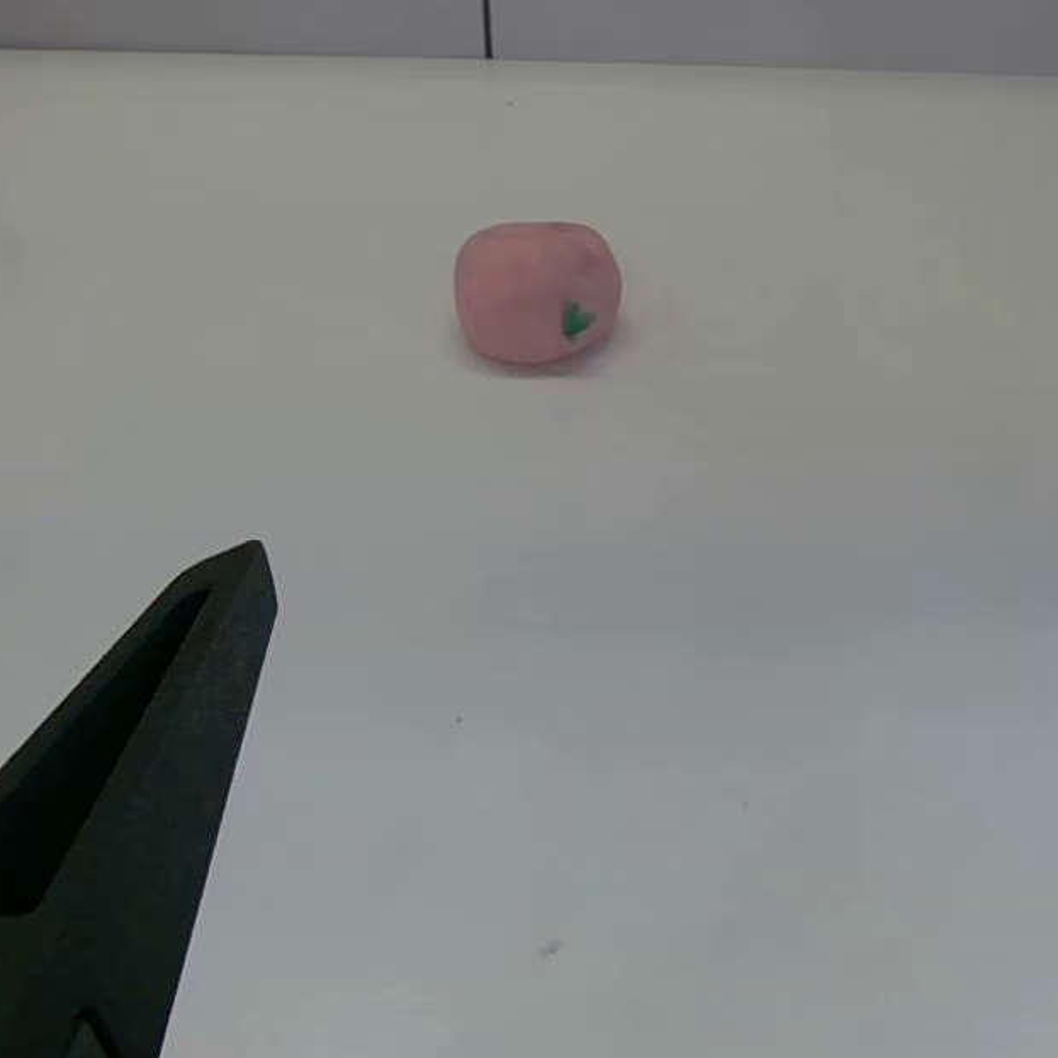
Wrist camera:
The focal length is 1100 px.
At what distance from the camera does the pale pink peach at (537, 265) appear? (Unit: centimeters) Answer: Depth: 39.9 centimeters.
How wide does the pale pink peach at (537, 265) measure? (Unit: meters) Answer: It's about 0.062 meters across.
